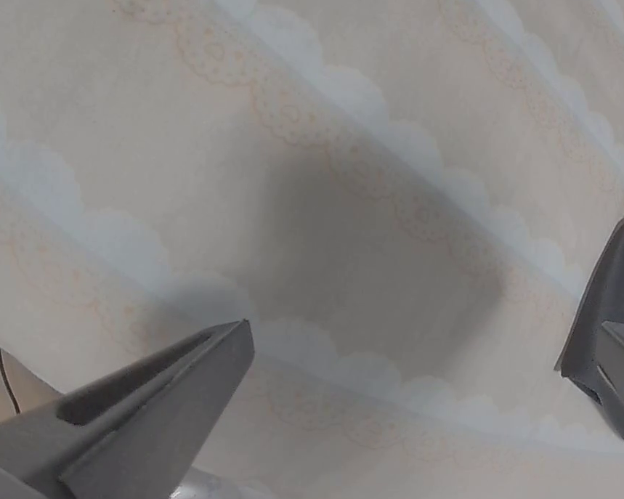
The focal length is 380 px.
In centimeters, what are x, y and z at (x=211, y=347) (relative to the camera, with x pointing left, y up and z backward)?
(2.4, -2.3, -9.2)

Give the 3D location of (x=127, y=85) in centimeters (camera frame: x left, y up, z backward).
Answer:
(5.4, 4.2, -9.9)

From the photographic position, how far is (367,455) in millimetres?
143

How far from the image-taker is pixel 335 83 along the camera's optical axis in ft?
0.376

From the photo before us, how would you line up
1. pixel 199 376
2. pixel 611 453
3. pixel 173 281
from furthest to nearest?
1. pixel 611 453
2. pixel 173 281
3. pixel 199 376

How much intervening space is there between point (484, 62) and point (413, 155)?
52mm

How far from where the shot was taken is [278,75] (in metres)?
0.109

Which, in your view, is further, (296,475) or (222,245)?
(296,475)

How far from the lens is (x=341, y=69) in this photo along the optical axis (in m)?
0.114

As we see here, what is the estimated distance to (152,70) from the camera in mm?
100

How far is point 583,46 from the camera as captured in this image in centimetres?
13.9

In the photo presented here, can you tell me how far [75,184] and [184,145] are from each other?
3.3cm

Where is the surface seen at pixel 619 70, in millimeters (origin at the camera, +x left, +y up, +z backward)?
(-171, 95, -149)

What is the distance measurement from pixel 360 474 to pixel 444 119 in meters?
0.142

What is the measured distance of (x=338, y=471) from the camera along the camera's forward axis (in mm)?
143

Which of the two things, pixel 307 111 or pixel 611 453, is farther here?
pixel 611 453

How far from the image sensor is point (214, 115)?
10.7 cm

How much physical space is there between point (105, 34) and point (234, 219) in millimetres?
65

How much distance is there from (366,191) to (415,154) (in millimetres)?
23

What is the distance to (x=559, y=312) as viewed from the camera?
0.522ft

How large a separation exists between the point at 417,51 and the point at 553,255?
112 mm

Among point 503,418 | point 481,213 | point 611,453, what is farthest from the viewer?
point 611,453

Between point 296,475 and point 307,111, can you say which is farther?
point 296,475
